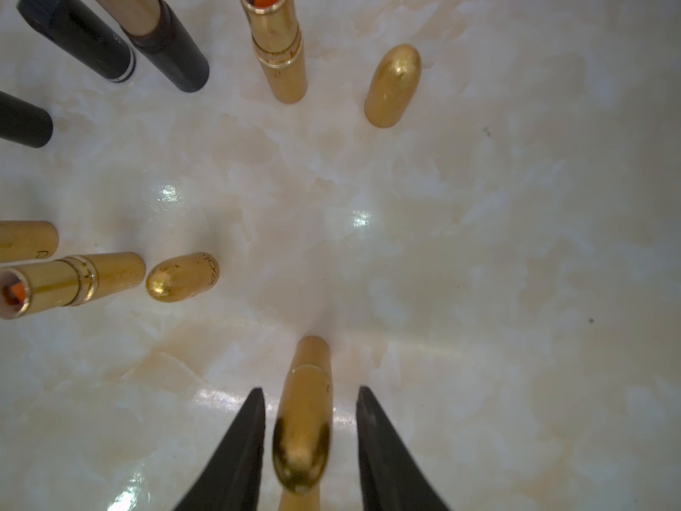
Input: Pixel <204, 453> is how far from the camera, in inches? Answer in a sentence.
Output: The depth of pixel <204, 453> is 5.8in.
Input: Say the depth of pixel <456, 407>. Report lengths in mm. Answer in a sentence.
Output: Pixel <456, 407> appears at a camera distance of 152mm.
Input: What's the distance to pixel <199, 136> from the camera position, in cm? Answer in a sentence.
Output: Pixel <199, 136> appears at a camera distance of 13.8cm.
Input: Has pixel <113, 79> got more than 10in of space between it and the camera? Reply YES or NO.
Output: NO.
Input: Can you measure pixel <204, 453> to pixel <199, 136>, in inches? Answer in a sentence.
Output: Pixel <204, 453> and pixel <199, 136> are 6.1in apart.
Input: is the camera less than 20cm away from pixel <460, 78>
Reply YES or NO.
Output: YES.
